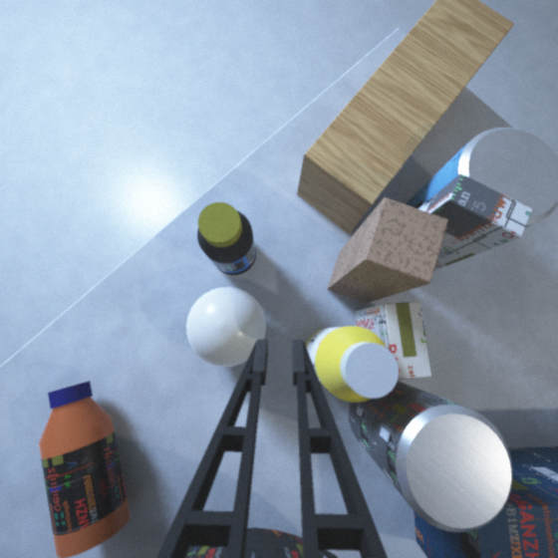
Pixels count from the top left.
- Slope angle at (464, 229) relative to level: 90 deg
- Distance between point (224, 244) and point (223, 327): 6.2 centimeters
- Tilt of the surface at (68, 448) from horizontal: 15 deg
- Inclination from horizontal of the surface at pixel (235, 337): 25 deg
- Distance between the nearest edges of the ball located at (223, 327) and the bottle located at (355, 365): 3.9 centimeters
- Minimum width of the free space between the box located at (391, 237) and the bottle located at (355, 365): 3.3 centimeters
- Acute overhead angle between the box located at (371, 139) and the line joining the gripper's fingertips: 52 deg
